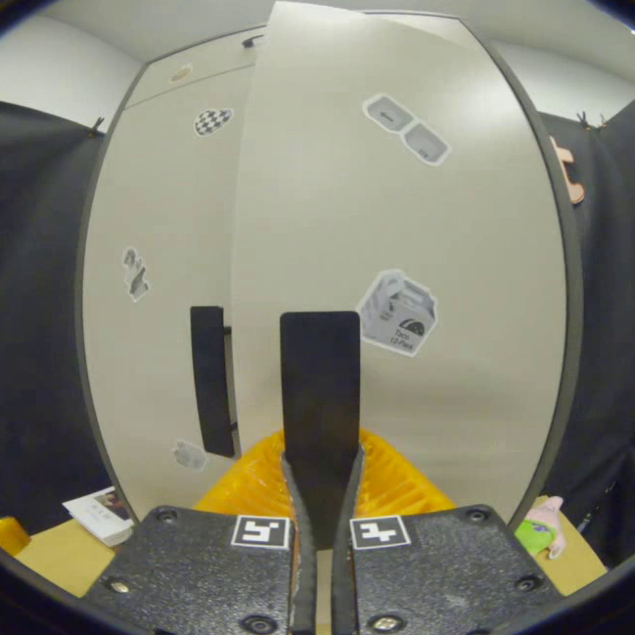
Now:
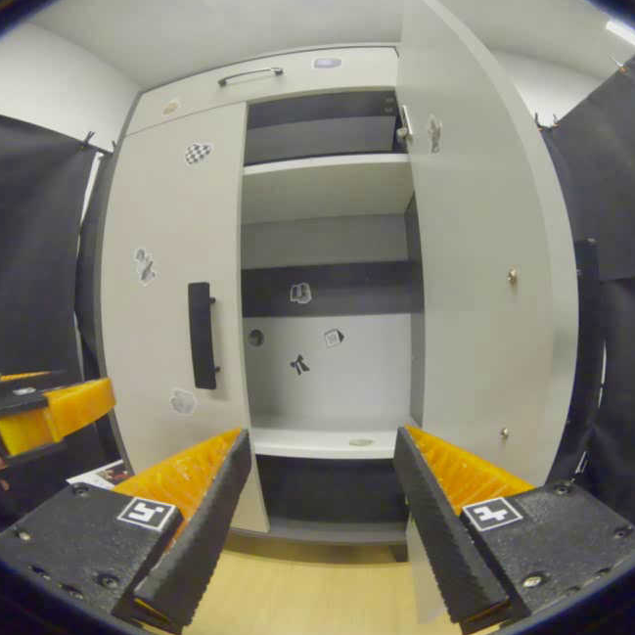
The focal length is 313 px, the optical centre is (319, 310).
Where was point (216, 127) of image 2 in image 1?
[239, 89]
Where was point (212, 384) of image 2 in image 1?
[228, 447]
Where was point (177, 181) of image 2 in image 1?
[183, 157]
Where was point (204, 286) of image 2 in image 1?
[215, 311]
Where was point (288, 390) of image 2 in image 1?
hidden
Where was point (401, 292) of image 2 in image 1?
hidden
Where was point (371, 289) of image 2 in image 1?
hidden
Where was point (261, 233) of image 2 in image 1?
hidden
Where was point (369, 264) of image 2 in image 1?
hidden
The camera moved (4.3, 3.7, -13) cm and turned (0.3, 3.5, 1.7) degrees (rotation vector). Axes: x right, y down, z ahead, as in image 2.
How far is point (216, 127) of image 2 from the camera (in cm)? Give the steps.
In image 1: (239, 89)
Lens distortion: too large to triangulate
Estimated depth ≈ 40.0 cm
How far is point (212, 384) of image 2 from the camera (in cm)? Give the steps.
In image 1: (228, 447)
Lens distortion: too large to triangulate
Estimated depth ≈ 36.8 cm
